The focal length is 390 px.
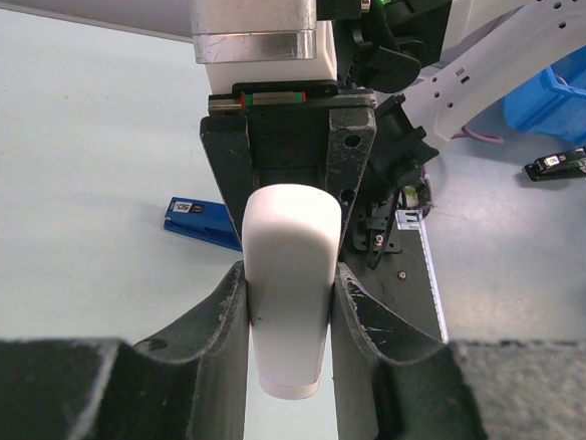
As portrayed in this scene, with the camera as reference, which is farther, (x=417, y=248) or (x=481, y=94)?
(x=417, y=248)

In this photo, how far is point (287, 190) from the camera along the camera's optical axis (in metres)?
0.119

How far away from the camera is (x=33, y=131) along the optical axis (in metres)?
0.479

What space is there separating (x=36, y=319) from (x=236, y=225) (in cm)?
29.1

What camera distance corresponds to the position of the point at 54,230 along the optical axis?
16.91 inches

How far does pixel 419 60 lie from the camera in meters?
0.273

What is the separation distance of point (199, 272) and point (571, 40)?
1.407 ft

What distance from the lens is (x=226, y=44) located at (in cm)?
14.0

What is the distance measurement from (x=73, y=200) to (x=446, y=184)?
52.5cm

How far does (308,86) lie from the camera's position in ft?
0.600

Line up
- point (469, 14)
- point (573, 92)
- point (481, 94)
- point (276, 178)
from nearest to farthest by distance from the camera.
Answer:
point (276, 178) → point (469, 14) → point (481, 94) → point (573, 92)

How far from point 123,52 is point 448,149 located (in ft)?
1.745

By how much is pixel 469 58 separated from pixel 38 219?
0.488 m

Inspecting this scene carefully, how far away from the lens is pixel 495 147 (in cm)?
69.8

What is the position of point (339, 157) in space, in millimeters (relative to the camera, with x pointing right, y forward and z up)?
(23, 193, 31)

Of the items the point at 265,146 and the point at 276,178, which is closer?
the point at 265,146

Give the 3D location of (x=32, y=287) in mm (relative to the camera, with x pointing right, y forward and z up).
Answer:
(-265, 396, -69)

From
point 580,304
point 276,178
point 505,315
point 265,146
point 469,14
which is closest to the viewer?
point 265,146

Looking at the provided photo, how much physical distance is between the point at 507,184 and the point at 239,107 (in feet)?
2.014

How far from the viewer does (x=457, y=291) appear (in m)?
0.527

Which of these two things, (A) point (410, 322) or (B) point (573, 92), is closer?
(A) point (410, 322)

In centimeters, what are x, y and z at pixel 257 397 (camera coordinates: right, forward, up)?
(-3.7, 40.2, -18.3)

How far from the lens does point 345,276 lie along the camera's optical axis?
0.139m
